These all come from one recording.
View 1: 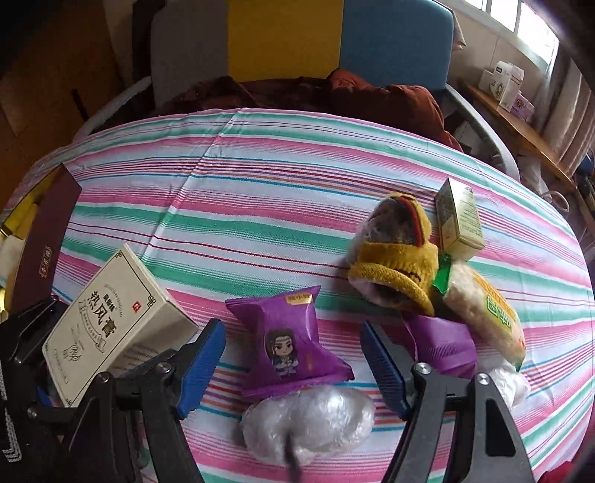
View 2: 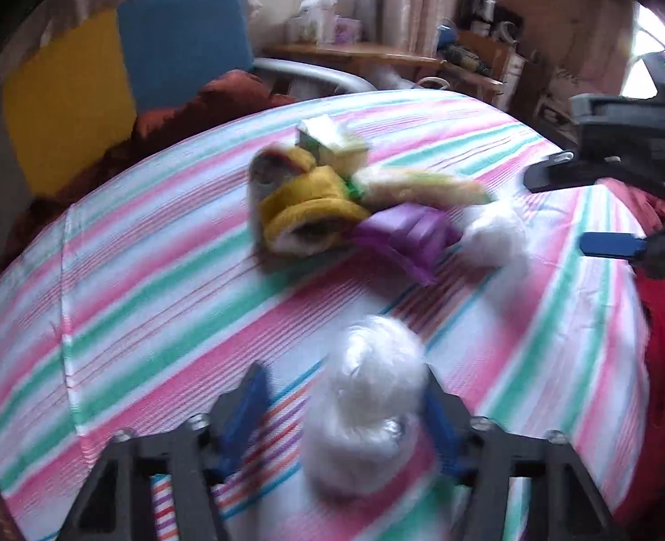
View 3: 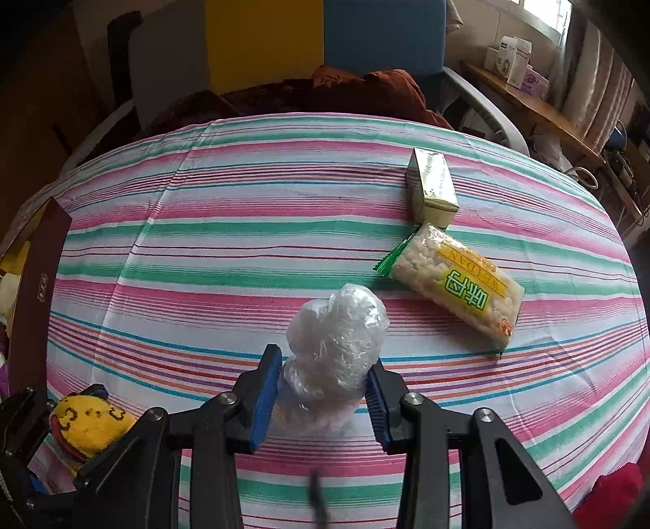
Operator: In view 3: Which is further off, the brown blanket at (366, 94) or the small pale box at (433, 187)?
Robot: The brown blanket
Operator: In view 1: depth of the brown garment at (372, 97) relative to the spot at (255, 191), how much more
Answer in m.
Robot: Around 0.107 m
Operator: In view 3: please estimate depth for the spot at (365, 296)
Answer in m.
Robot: Around 0.105 m
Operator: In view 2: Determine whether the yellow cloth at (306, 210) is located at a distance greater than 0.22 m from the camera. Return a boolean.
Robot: False
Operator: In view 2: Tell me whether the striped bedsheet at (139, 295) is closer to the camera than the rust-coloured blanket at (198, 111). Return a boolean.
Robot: True
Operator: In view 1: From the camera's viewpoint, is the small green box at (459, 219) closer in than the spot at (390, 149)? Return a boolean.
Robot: True
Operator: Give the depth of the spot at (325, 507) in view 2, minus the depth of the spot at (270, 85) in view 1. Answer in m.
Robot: -0.459 m
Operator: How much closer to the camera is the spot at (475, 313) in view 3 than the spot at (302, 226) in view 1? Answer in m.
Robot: 0.037 m
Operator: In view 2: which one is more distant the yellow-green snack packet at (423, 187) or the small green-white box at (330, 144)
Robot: The small green-white box
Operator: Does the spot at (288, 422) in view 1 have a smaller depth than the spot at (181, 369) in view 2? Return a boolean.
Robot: True
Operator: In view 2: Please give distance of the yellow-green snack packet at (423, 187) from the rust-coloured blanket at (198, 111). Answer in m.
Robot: Around 0.347 m
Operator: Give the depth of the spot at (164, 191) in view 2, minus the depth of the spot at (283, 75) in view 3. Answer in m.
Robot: -0.366 m
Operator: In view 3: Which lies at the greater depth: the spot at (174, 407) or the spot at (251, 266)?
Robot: The spot at (251, 266)
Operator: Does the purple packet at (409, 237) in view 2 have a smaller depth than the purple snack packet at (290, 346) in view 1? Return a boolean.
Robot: False
